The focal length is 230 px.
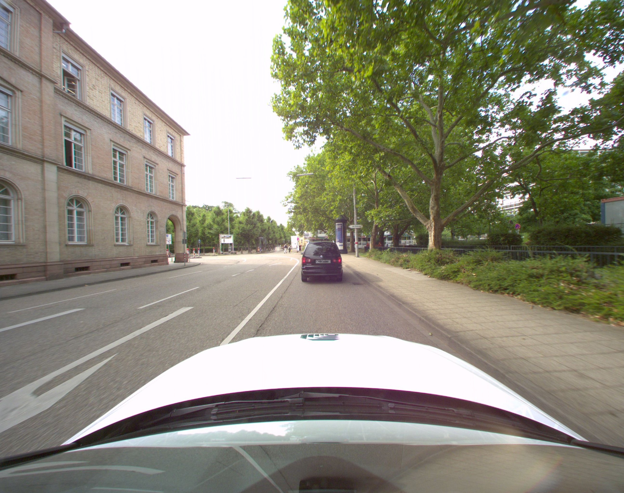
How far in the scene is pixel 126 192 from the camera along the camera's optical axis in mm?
16924

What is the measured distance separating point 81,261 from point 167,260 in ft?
25.6

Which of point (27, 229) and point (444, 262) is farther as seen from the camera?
point (27, 229)

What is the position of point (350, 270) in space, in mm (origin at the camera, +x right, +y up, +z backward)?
(1976, -1471, -13466)

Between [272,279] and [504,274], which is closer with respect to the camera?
[504,274]

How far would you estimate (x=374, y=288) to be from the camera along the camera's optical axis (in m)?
8.03

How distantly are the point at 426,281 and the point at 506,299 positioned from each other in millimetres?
2803

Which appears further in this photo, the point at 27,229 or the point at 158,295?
the point at 27,229

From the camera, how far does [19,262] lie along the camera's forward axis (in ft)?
34.3

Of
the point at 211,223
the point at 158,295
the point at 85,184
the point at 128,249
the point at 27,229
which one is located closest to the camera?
the point at 158,295

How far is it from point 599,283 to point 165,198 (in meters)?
25.7

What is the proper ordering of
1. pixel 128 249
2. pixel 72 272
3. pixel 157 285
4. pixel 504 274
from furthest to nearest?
pixel 128 249
pixel 72 272
pixel 157 285
pixel 504 274

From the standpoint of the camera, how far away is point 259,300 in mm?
6503

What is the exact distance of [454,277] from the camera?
7808 millimetres

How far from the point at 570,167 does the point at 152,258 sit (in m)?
27.8

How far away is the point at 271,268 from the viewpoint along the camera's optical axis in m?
15.8

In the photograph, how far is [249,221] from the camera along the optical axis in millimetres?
48481

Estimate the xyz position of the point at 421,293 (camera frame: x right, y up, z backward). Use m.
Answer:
(2.93, -1.32, -6.53)

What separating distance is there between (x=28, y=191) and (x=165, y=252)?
35.2ft

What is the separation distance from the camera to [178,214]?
23.4 m

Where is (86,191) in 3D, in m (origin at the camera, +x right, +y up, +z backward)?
(-13.80, 3.21, -13.99)

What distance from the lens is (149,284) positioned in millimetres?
9683

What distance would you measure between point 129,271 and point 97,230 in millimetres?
3098
